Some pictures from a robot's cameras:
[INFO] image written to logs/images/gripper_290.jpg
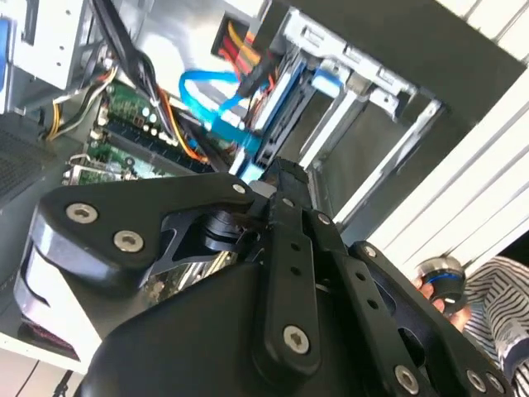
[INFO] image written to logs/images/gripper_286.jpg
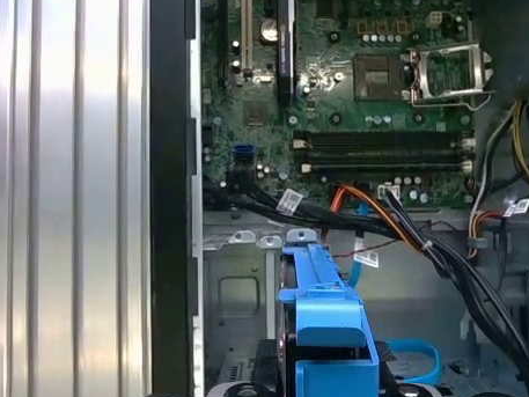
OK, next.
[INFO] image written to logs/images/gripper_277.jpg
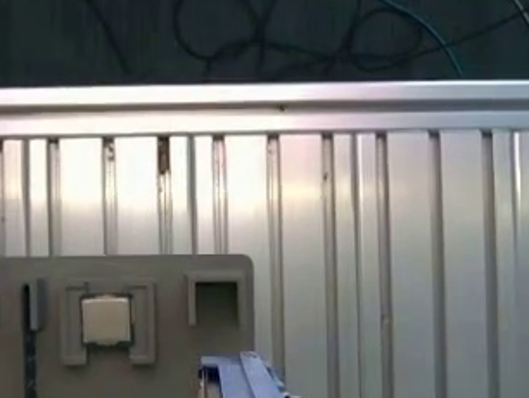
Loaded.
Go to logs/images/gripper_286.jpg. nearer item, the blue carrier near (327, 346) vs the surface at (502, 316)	The blue carrier near (327, 346).
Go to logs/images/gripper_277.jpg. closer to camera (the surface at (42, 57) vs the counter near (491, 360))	The counter near (491, 360).
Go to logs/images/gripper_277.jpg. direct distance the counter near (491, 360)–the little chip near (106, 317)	11.1 in.
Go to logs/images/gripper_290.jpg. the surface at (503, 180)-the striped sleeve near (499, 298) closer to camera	The surface at (503, 180).
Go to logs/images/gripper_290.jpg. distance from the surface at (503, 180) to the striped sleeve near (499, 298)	16.4 in.
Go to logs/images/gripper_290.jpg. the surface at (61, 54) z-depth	7.3 in.
